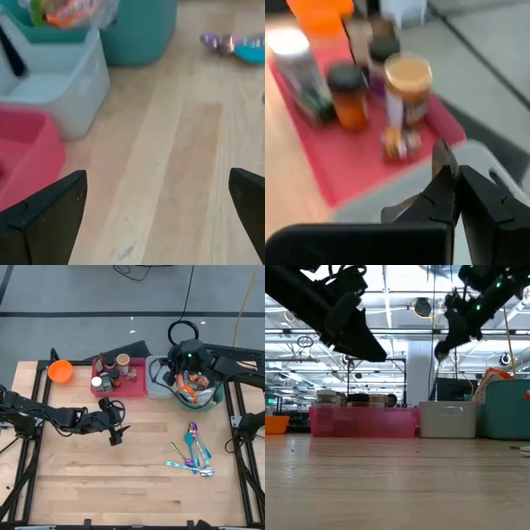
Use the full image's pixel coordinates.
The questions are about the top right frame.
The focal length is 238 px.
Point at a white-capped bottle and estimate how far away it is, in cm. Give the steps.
Pixel: (295, 62)
Edge pixels: (287, 81), (318, 68)
Size in the image = √((318 − 287)² + (81 − 68)²) = 34 px
Physical size ≈ 4.3 cm
Depth = focal length × physical size ÷ size in the image = 238 × 4.3 ÷ 34 = 30.1 cm
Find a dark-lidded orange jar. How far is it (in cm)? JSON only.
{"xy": [349, 95], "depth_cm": 29.6}
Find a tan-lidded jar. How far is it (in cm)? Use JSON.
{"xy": [408, 77], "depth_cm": 29.2}
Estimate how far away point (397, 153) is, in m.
0.327
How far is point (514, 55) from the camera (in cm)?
202.6
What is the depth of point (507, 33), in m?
2.203
